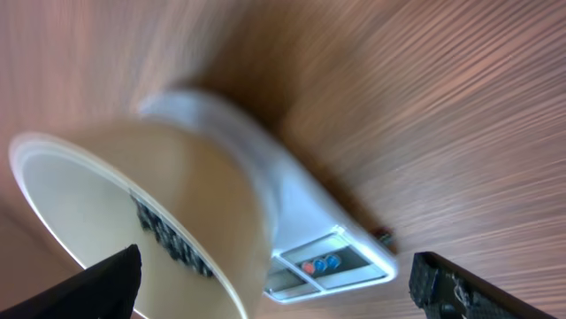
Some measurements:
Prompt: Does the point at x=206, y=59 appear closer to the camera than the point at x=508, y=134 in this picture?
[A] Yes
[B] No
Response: B

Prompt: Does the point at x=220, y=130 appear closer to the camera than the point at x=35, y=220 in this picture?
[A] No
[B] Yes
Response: B

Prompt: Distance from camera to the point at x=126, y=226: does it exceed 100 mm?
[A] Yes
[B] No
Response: A

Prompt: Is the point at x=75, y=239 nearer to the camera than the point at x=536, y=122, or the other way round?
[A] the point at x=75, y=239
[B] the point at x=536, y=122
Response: B

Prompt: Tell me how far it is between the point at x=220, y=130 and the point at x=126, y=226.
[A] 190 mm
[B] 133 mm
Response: B

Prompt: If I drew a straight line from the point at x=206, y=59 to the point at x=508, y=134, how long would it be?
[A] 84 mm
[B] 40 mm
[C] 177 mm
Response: C

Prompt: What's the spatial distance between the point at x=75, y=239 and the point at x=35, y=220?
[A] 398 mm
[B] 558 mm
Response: B

